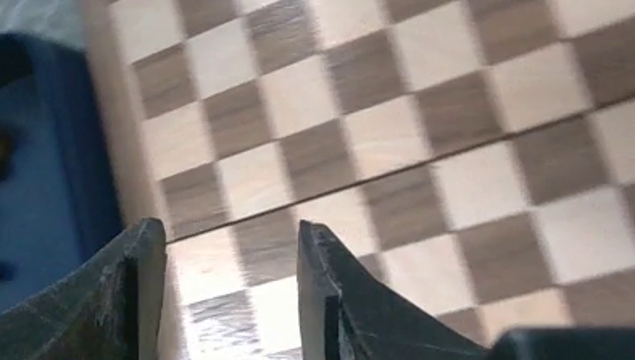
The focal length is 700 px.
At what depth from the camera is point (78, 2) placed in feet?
1.12

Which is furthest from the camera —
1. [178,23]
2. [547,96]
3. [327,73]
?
[178,23]

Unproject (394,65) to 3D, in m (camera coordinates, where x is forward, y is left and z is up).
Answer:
(0.291, -0.031, 0.048)

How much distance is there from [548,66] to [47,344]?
0.774ft

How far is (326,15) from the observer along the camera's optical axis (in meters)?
0.30

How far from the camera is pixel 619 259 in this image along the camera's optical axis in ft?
0.87

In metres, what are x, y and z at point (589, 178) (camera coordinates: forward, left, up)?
(0.268, -0.100, 0.001)

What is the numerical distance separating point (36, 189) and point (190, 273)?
119 mm

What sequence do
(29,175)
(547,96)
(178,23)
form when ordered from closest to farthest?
(547,96) < (178,23) < (29,175)

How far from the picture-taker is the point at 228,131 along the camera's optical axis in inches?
12.35

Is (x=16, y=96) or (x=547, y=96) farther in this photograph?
(x=16, y=96)

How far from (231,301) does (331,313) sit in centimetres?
22.4

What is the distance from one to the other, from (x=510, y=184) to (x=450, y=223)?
0.03 metres

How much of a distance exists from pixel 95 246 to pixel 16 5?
0.556ft

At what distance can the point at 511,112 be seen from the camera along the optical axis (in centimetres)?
27.7

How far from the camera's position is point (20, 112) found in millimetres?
379

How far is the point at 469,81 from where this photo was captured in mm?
282

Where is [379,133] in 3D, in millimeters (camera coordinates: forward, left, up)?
(292, -25, 20)

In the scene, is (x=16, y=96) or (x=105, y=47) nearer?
(x=105, y=47)

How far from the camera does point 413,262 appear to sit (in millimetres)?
287

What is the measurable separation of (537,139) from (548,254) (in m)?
0.04

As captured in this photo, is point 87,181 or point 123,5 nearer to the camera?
point 87,181

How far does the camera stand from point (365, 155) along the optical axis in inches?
11.58
